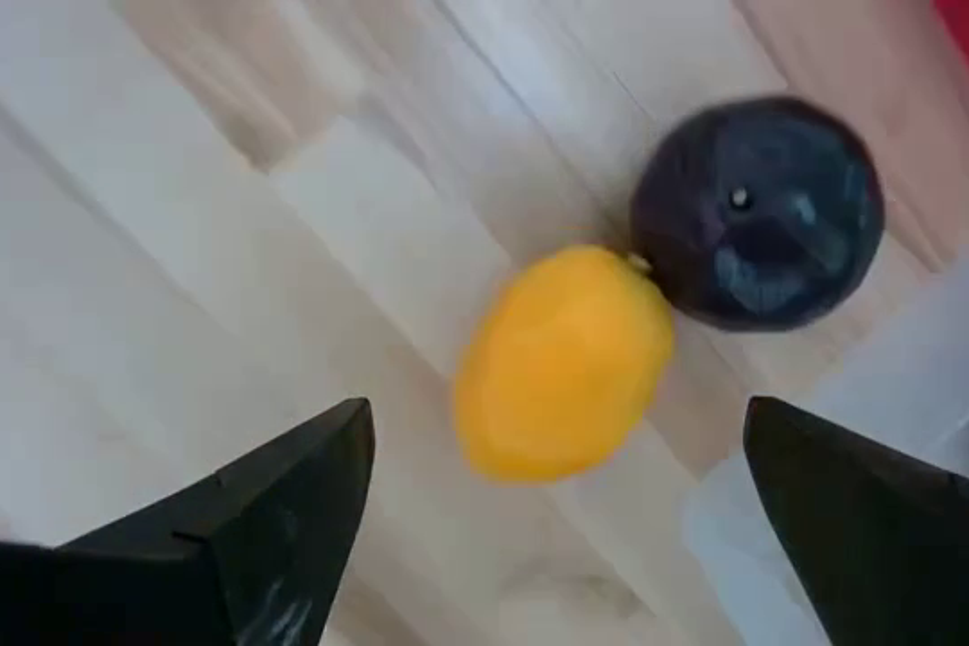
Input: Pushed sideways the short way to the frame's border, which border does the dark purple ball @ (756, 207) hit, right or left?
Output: right
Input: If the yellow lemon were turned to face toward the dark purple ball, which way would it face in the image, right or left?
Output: right
